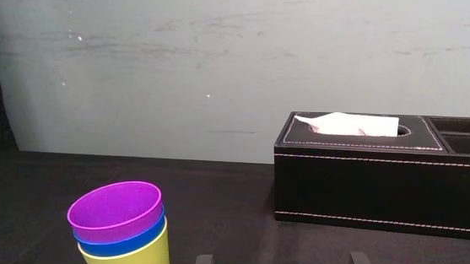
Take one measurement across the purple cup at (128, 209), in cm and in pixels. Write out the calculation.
True size: about 6.1 cm
Edge pixels: (69, 221), (161, 203)
Apparent size = sqrt((161 - 69)^2 + (221 - 203)^2) = 94 px
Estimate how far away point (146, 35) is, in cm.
76.0
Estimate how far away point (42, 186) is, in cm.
49.0
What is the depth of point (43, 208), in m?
0.434
